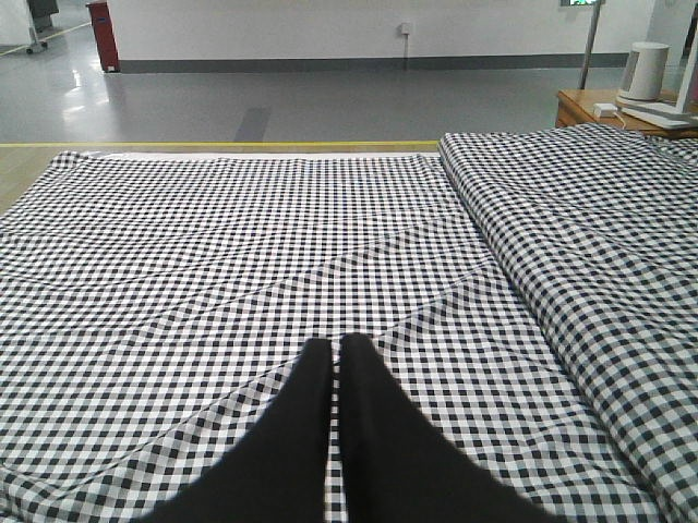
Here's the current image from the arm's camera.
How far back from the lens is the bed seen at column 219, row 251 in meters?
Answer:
Approximately 1.03 m.
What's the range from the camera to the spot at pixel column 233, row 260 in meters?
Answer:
1.00 m, roughly.
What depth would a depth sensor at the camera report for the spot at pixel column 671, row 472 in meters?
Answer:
It's 0.53 m away.
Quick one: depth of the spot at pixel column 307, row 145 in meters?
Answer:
3.06 m, roughly.
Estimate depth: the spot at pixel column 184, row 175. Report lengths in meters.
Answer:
1.37 m.
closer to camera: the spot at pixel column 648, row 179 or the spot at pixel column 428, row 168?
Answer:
Going with the spot at pixel column 648, row 179.
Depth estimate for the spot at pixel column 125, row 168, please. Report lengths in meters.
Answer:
Its depth is about 1.41 m.
